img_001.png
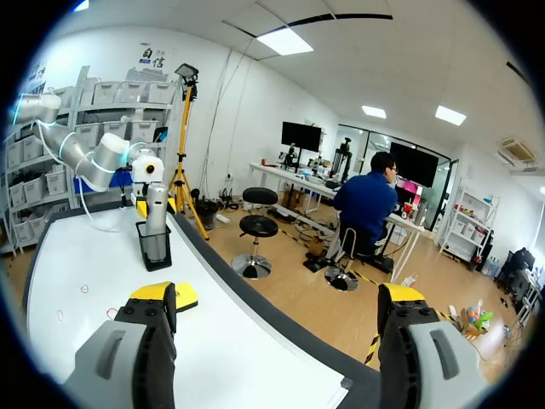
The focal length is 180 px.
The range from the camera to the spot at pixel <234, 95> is 2.4 m.
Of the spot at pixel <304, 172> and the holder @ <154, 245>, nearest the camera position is the holder @ <154, 245>.
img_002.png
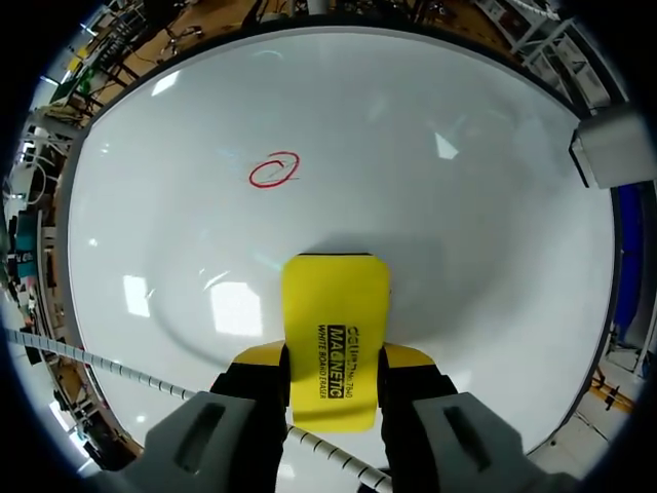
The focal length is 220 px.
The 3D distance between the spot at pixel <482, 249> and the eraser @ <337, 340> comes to 0.1 m.
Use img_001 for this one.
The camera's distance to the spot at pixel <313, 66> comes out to 2.3 m.
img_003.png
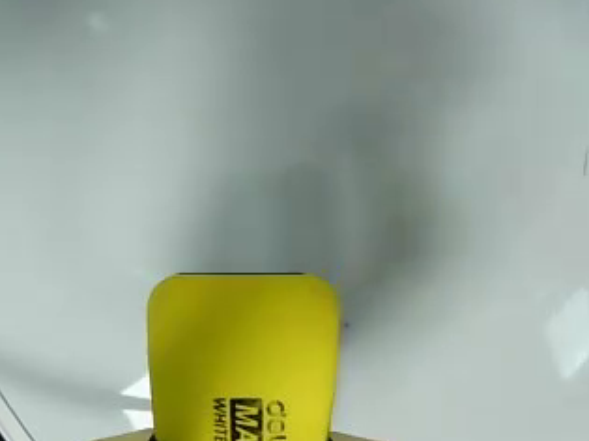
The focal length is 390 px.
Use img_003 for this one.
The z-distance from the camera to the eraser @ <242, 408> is 0.1 m.
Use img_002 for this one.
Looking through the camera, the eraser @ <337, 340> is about 0.1 m away.
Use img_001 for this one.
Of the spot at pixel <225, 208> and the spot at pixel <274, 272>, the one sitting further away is the spot at pixel <225, 208>.
